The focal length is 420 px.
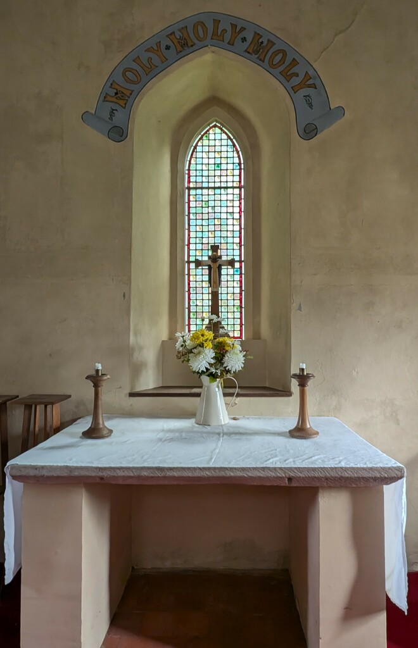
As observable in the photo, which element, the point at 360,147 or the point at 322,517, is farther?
the point at 360,147

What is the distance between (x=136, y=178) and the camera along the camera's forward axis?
3.28 meters

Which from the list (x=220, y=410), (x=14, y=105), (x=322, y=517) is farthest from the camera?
(x=14, y=105)

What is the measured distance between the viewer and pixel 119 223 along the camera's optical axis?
3.19m

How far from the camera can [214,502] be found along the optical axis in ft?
10.2

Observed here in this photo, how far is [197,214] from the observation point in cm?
388

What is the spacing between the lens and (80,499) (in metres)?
2.05

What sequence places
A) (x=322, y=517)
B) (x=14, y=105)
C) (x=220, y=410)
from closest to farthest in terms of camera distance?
(x=322, y=517)
(x=220, y=410)
(x=14, y=105)

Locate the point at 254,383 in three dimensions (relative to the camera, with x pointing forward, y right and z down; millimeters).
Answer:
(3568, 387, 504)

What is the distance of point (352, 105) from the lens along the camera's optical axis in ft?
10.4

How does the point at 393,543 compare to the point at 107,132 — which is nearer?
the point at 393,543

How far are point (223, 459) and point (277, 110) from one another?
9.11 feet

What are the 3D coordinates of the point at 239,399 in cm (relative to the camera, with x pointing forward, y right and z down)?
(312, 22, 56)

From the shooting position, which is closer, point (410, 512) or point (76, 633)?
point (76, 633)

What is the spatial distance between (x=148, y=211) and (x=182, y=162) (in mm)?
741

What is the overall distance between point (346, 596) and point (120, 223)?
107 inches

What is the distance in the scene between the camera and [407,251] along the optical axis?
3111 mm

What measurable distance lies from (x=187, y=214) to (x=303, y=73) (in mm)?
1447

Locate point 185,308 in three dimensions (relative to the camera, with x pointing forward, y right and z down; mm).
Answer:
(3834, -215, -140)

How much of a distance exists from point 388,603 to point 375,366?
151 centimetres

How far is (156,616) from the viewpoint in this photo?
8.34 feet

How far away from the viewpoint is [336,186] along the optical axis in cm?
315

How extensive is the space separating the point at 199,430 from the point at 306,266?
1.43 m
